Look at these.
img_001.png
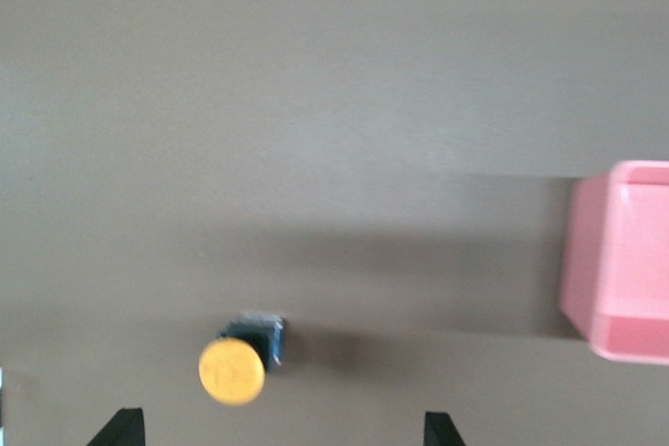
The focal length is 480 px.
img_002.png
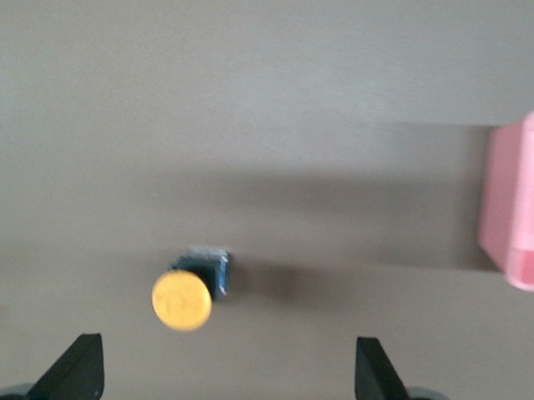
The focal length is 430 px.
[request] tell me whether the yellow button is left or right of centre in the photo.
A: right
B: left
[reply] B
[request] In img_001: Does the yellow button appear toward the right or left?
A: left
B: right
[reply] A
